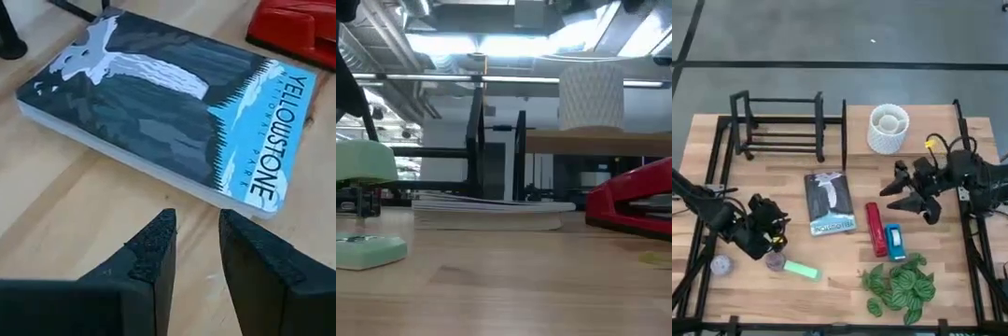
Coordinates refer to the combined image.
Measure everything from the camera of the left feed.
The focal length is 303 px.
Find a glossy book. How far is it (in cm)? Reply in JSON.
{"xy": [168, 107], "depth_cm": 24.2}
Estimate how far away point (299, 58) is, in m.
0.32
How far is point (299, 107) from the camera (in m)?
0.25
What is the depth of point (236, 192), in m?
0.21
